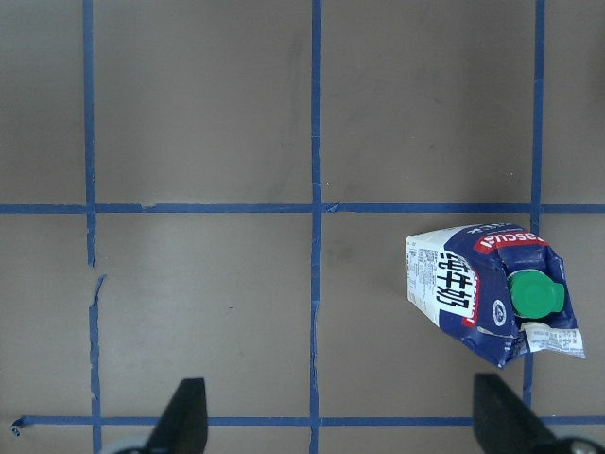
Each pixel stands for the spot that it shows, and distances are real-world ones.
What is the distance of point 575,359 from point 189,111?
1.657 feet

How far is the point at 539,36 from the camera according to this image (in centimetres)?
46.3

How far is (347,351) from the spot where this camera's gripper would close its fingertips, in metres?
0.339

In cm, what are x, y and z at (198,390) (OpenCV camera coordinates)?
(-3.3, 5.0, 13.6)

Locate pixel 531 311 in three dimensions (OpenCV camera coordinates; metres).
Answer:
(0.150, 0.056, 0.290)

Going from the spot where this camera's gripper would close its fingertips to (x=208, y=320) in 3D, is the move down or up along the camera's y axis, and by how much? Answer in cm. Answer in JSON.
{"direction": "down", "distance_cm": 4.5}

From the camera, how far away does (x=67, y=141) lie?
0.473m

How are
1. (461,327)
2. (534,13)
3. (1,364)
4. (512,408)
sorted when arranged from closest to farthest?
(512,408), (461,327), (534,13), (1,364)

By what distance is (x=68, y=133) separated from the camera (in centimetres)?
47.2

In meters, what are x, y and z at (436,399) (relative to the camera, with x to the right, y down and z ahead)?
(0.147, 0.193, 0.492)

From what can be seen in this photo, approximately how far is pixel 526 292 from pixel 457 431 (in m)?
0.278

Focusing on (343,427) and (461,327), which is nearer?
(461,327)

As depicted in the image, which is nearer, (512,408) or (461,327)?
(512,408)

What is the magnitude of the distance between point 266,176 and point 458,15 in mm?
264

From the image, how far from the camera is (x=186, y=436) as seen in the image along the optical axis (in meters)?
0.122

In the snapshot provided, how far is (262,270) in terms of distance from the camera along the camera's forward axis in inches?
18.96

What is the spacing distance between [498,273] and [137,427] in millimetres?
424

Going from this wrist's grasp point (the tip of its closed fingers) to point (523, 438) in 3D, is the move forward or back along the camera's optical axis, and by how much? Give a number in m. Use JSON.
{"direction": "back", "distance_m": 0.049}

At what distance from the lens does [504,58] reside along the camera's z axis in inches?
18.30

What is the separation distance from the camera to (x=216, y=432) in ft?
1.625

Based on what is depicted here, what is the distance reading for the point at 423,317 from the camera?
0.484 meters

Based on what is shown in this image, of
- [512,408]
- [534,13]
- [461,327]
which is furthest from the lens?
[534,13]

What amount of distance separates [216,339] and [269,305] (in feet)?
0.233

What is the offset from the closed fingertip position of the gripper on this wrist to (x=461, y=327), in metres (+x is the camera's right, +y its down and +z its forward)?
(0.111, 0.021, 0.182)

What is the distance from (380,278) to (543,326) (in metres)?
0.205

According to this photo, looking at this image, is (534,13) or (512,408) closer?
(512,408)

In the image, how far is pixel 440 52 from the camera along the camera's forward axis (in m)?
0.465
